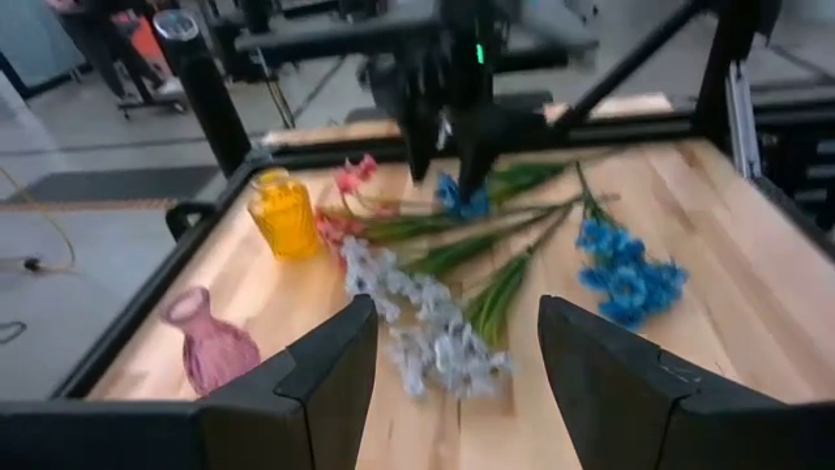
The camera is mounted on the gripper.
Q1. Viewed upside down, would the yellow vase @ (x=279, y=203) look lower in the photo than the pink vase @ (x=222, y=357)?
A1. yes

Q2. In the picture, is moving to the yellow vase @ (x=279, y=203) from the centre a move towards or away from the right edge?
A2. away from

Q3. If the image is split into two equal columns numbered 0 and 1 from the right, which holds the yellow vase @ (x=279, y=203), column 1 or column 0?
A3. column 1

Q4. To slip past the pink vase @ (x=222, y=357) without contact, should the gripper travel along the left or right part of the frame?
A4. right

